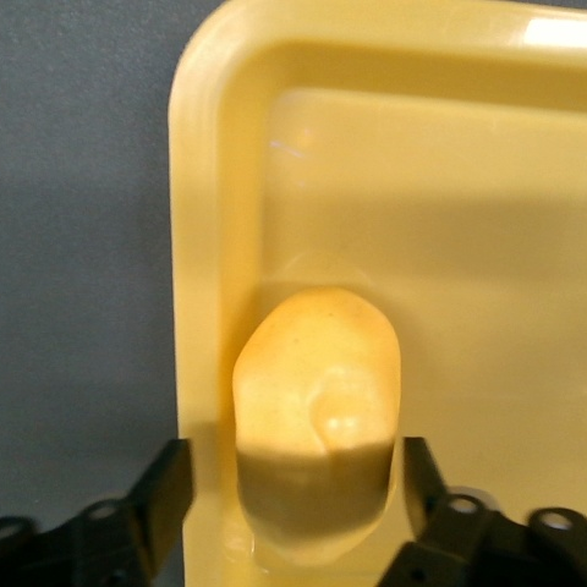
tool-frame move to the tray at x=203, y=245 - Left: 3 cm / up: 8 cm / back: 1 cm
shift to point the gripper at the potato at x=317, y=405 - Right: 1 cm / up: 3 cm
